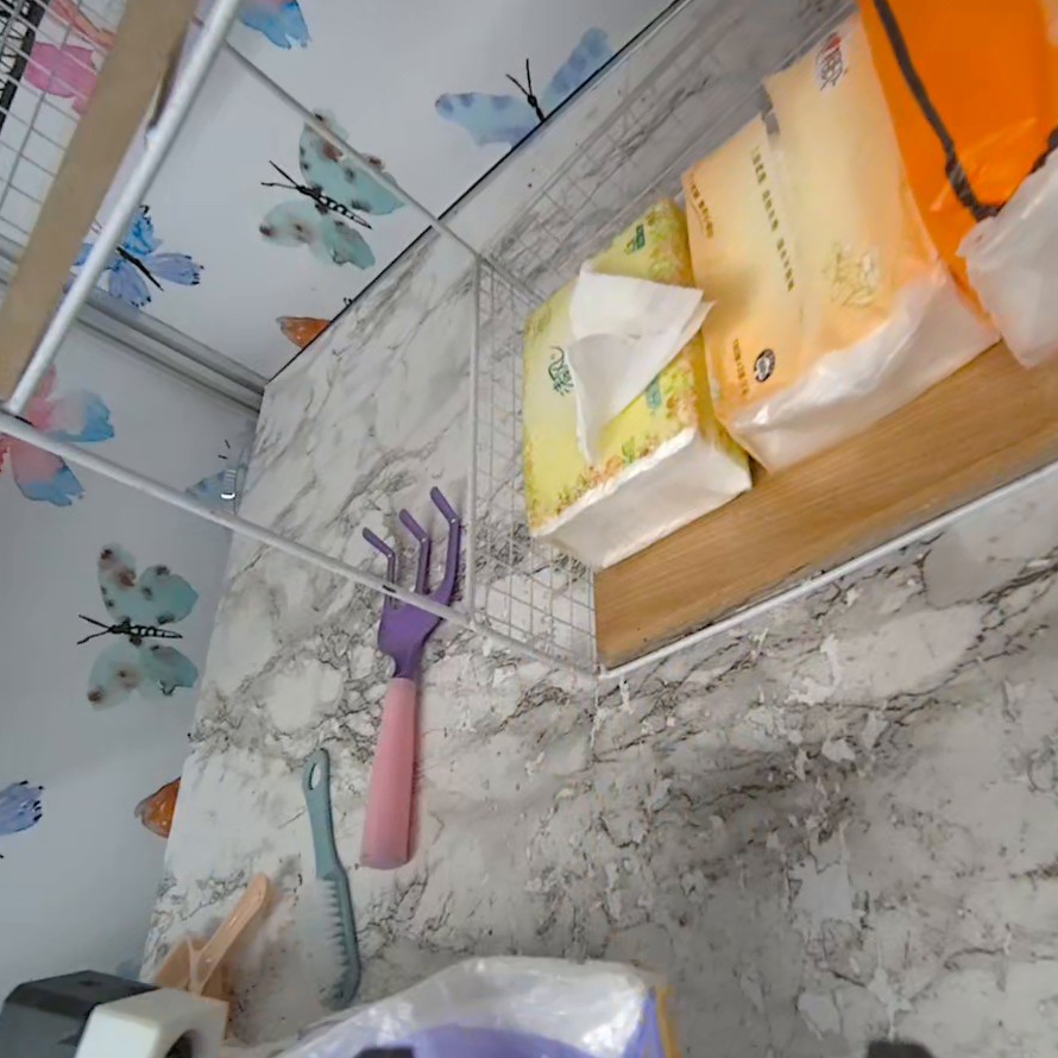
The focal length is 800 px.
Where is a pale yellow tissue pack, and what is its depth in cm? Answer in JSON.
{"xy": [819, 271], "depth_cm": 27.3}
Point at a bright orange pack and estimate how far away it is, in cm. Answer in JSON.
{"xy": [1018, 33], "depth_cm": 21.1}
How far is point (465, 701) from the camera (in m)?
0.448
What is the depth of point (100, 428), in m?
0.767
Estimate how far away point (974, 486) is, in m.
0.265
